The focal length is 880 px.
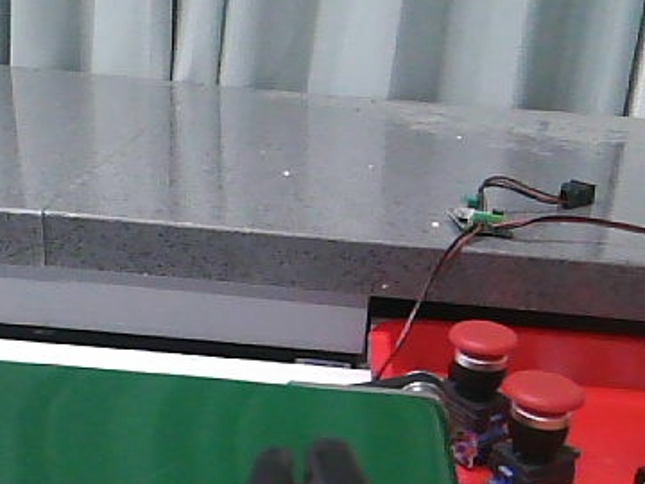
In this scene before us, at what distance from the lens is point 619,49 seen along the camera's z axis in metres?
1.18

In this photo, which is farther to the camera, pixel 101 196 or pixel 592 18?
pixel 592 18

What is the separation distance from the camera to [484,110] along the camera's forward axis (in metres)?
1.14

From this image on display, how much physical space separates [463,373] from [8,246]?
31.3 centimetres

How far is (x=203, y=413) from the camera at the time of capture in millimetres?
399

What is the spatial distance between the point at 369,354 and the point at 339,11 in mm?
771

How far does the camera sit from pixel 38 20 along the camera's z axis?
4.013 ft

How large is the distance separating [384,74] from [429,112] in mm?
147

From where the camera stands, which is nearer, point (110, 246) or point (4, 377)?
point (4, 377)

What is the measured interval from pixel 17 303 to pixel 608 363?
0.41 meters

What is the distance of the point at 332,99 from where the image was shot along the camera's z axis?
1.13 meters

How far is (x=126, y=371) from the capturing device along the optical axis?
0.43 metres

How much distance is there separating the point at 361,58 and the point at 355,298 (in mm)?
694

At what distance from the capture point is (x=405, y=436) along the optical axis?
15.52 inches

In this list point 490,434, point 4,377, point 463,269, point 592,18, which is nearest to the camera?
point 4,377

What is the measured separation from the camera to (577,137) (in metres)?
1.00

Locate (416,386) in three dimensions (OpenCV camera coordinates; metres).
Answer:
(0.047, 0.072, 0.439)

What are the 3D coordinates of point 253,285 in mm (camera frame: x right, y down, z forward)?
(-47, 30, 602)

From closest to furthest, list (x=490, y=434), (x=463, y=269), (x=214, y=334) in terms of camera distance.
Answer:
(x=490, y=434)
(x=463, y=269)
(x=214, y=334)

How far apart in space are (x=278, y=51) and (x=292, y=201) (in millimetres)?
636

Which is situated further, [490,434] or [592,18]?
[592,18]

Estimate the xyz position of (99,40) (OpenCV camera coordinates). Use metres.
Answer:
(-0.310, -0.279, 1.228)

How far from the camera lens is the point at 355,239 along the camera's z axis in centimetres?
57.6
